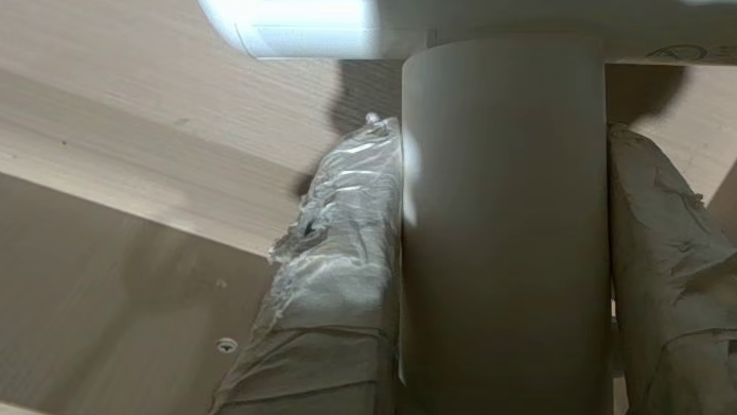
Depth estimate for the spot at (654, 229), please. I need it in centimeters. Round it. 10 centimeters from the camera.
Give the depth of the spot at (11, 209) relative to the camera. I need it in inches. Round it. Somewhere near 13 inches.
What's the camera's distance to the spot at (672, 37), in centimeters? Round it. Roughly 10 centimeters.
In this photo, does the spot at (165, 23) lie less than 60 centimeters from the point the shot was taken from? Yes.
